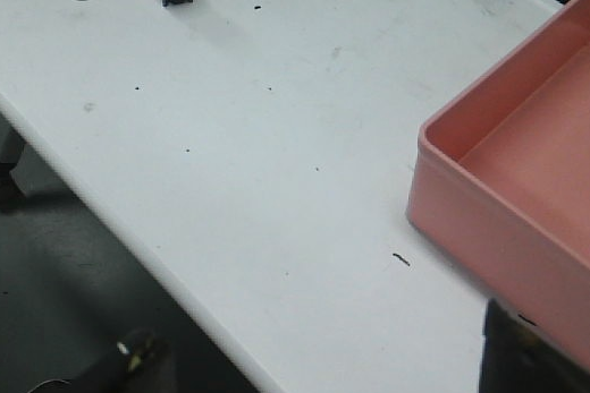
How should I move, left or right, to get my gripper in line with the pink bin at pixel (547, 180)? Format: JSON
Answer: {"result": "right"}
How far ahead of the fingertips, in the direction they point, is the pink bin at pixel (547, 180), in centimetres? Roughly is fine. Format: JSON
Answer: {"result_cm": 34}
